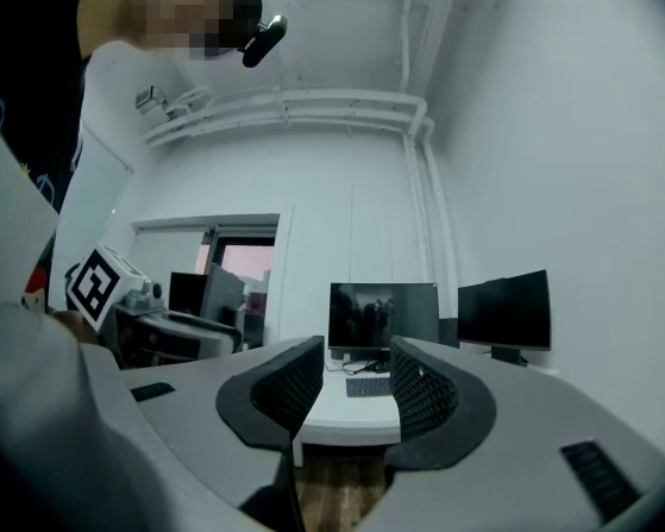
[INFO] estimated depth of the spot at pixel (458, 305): 924 millimetres
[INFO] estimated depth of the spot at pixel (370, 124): 1450 millimetres
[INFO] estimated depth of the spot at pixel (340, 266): 1272 millimetres
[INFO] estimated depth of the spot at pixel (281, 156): 1579 millimetres
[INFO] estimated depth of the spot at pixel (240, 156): 1631 millimetres
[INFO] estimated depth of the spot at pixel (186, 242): 1593 millimetres
